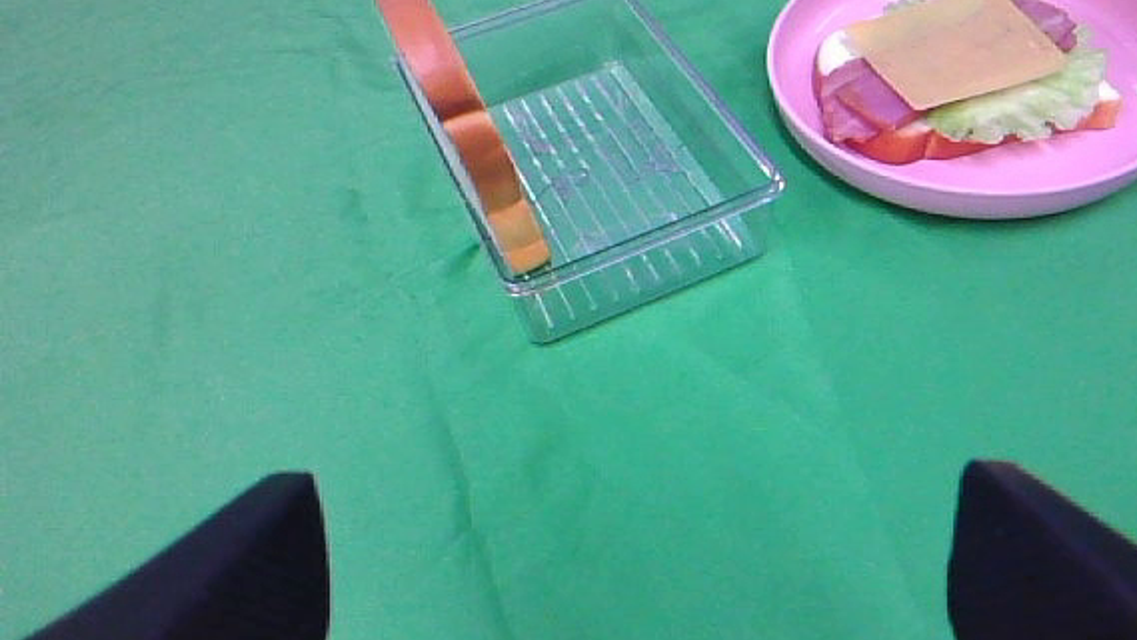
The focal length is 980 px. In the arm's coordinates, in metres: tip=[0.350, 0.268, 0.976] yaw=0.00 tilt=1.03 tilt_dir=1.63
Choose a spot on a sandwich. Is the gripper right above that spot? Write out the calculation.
Sandwich: at (974, 69)
Spot straight below the gripper: below the image
Error right in the image ≈ 0.153 m
Error up in the image ≈ 0.334 m
Image right, in the arm's axes = (cos(yaw), sin(yaw)) = (cos(0.00), sin(0.00)) = (1.000, 0.000)
Image up, in the arm's axes = (-sin(yaw), cos(yaw)) = (0.000, 1.000)
Move = error right × image right + error up × image up = 0.153 × (1.000, 0.000) + 0.334 × (0.000, 1.000) = (0.153, 0.334) m
New position = tip + move = (0.350, 0.268) + (0.153, 0.334) = (0.503, 0.602) m
Distance to move = √(0.153² + 0.334²) = 0.367 m
Lined up (within 0.02 m)? 0.367 ≥ 0.02, so no
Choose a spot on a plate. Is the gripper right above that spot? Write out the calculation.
Plate: at (1054, 175)
Spot straight below the gripper: below the image
Error right in the image ≈ 0.188 m
Error up in the image ≈ 0.288 m
Image right, in the arm's axes = (cos(yaw), sin(yaw)) = (cos(0.00), sin(0.00)) = (1.000, 0.000)
Image up, in the arm's axes = (-sin(yaw), cos(yaw)) = (0.000, 1.000)
Move = error right × image right + error up × image up = 0.188 × (1.000, 0.000) + 0.288 × (0.000, 1.000) = (0.188, 0.288) m
New position = tip + move = (0.350, 0.268) + (0.188, 0.288) = (0.538, 0.556) m
Distance to move = √(0.188² + 0.288²) = 0.344 m
Lined up (within 0.02 m)? 0.344 ≥ 0.02, so no
